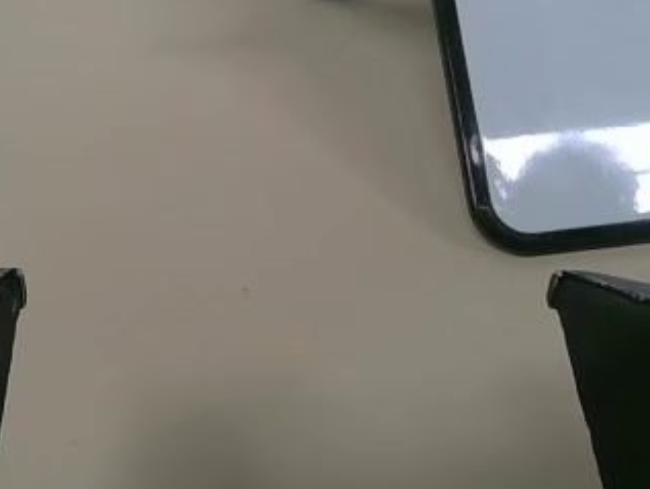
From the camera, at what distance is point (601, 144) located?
210mm

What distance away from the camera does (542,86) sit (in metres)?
0.21

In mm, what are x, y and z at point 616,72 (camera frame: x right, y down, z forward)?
(74, -44, 215)

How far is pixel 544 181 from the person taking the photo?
0.21 meters

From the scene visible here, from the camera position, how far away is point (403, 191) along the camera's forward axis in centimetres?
22.5

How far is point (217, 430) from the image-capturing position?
0.15m

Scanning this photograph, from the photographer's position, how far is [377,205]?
22.0cm

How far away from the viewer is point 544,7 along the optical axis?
0.22 metres

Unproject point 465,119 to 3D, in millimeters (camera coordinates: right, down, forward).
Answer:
(35, -32, 209)

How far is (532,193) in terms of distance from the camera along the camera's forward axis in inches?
8.10

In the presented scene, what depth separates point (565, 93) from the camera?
21.2cm

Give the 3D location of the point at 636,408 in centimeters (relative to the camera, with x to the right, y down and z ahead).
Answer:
(3.3, 1.7, 8.9)
